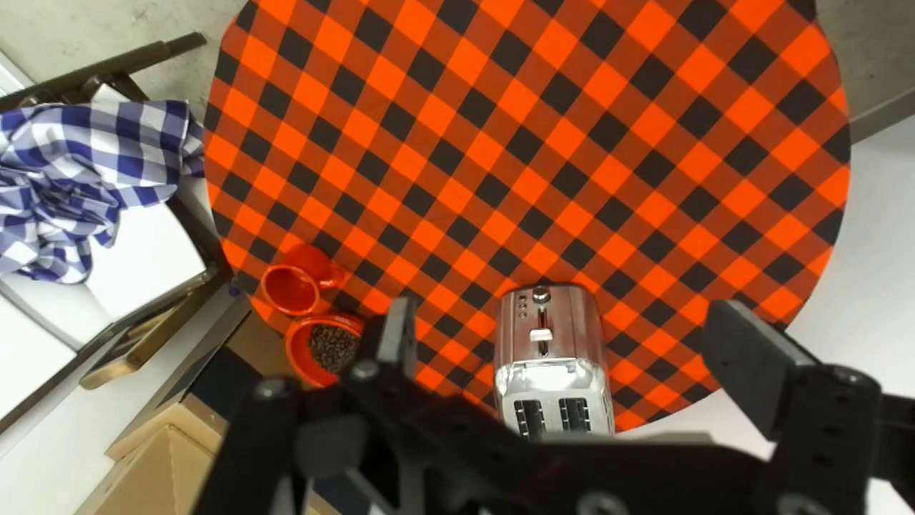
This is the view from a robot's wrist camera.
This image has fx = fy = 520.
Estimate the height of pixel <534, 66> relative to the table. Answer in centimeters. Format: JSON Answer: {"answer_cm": 0.0}
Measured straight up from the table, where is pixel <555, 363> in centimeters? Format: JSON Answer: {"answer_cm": 16.8}
